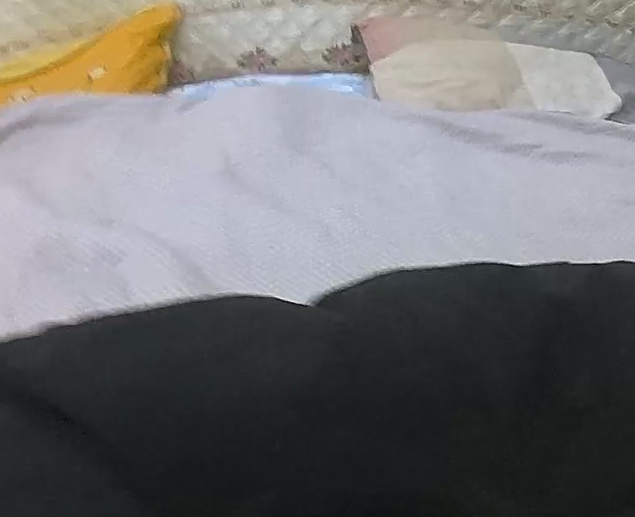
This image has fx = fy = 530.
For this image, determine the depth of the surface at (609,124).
roughly 684 mm
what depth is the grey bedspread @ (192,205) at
roughly 479 mm
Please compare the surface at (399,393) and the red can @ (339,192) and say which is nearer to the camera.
no red can visible
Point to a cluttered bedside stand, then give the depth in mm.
not in view
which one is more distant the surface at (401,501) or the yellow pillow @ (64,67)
the yellow pillow @ (64,67)
